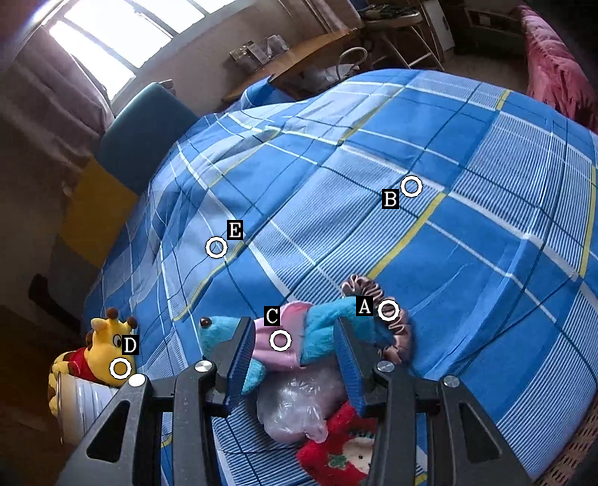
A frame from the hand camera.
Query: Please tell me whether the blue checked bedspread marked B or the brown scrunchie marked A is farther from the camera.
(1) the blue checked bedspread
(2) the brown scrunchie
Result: 1
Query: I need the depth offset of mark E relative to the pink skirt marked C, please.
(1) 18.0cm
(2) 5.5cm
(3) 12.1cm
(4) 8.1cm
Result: 1
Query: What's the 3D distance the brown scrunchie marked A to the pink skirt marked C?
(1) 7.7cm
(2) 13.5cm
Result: 1
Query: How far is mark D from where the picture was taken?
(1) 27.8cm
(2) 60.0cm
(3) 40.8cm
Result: 1
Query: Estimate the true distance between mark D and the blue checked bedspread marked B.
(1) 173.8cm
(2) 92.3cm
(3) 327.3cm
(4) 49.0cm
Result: 4
